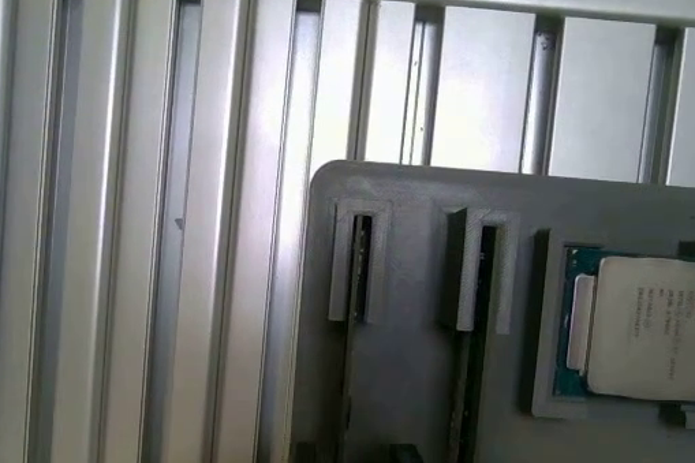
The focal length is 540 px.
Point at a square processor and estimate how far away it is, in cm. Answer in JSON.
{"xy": [646, 321], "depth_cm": 15.9}
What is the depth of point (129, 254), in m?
0.19
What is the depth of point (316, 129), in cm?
18.1
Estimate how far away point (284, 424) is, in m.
0.19
